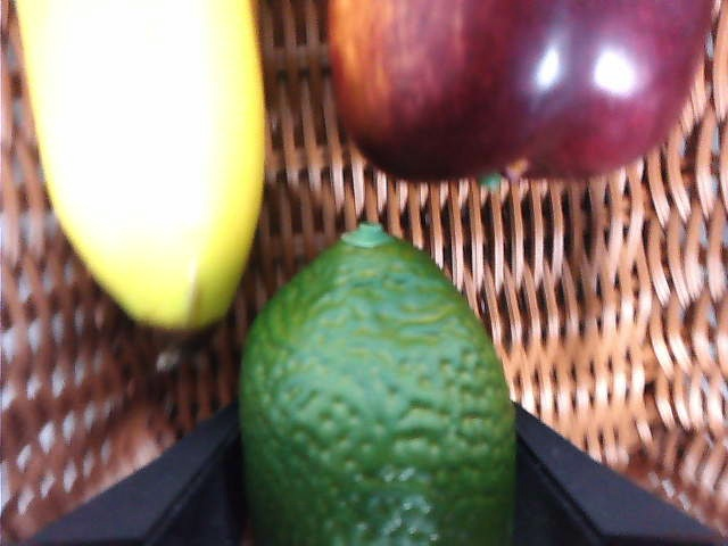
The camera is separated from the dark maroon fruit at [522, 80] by 3.0 inches.
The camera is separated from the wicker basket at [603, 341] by 5.6 inches.
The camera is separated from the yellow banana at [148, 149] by 3.5 inches.
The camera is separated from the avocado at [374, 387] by 3.0 inches.
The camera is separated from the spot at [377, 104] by 3.4 inches.
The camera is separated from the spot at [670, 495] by 5.2 inches.
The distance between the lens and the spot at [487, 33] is 2.9 inches.
